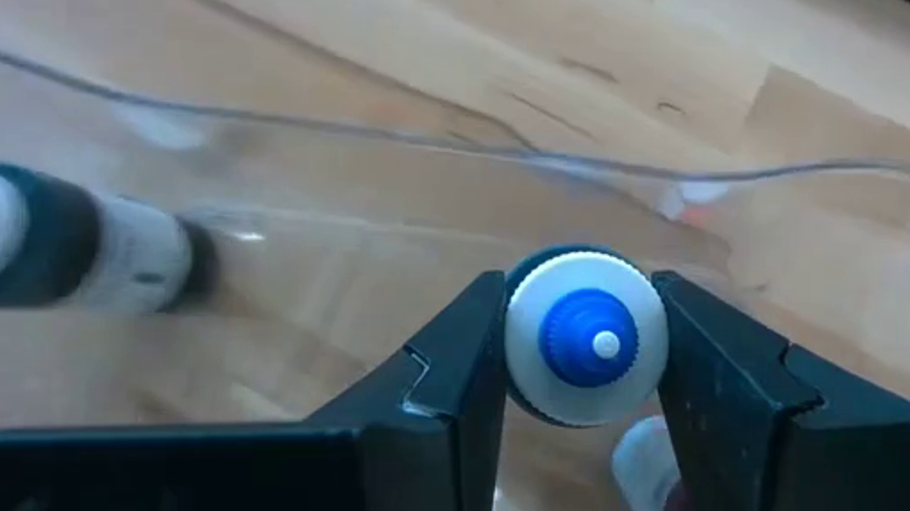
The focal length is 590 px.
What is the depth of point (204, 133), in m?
0.228
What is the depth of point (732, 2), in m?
0.243
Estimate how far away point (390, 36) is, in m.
0.238
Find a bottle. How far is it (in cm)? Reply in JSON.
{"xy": [70, 245], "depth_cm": 14.2}
